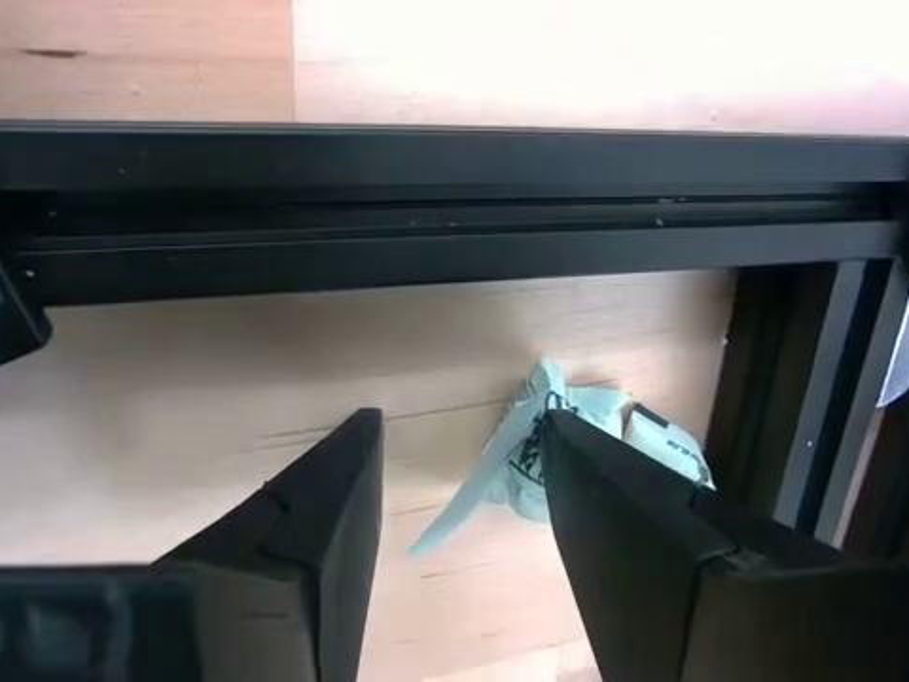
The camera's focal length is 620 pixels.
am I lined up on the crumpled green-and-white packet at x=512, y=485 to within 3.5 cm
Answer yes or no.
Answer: yes
